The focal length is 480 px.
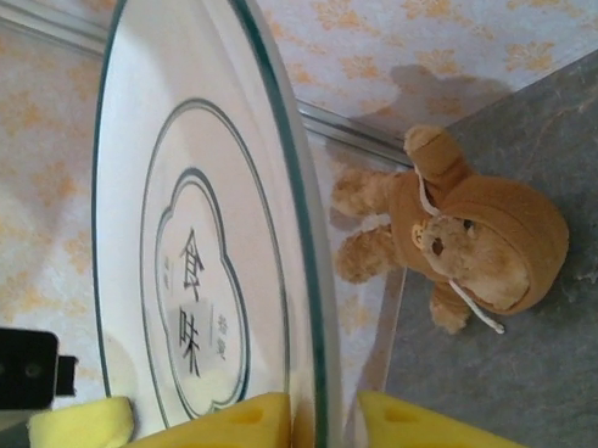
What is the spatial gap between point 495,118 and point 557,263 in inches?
9.45

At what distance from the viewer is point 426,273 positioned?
1.603ft

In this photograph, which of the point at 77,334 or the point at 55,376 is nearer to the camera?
the point at 55,376

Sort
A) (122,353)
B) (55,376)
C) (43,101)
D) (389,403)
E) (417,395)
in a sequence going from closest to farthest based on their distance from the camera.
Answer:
(389,403)
(122,353)
(55,376)
(417,395)
(43,101)

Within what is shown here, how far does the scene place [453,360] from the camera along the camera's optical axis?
0.501 m

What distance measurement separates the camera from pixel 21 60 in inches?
23.74

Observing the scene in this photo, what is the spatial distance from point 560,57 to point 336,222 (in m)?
0.352

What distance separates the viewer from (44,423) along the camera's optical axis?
180 mm

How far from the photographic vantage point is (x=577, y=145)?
421 millimetres

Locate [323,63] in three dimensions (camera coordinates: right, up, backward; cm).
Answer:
(3.0, 19.4, -57.9)

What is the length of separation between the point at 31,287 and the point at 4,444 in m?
0.442

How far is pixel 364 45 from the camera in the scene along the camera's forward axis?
0.524 meters

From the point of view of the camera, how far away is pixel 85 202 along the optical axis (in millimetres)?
611

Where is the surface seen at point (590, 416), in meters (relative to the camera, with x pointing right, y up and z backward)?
(0.217, -0.144, -0.338)

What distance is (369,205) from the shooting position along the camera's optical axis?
1.902ft

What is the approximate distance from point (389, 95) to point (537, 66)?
0.187 metres

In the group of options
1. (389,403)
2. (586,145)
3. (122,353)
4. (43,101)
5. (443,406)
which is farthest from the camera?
(43,101)

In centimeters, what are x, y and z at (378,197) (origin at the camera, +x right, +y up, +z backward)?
(9.4, 3.1, -56.3)

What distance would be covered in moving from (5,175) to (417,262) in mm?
494

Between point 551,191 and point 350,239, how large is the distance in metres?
0.247

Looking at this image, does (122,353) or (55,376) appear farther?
(55,376)

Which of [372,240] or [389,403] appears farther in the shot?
[372,240]

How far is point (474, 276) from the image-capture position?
0.399 m
